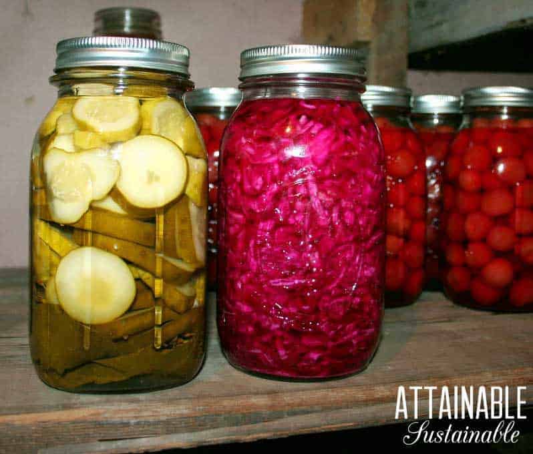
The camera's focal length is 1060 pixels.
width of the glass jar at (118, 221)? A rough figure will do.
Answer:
9 cm.
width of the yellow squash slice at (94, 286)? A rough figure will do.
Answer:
4 cm.
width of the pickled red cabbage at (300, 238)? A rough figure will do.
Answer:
9 cm.
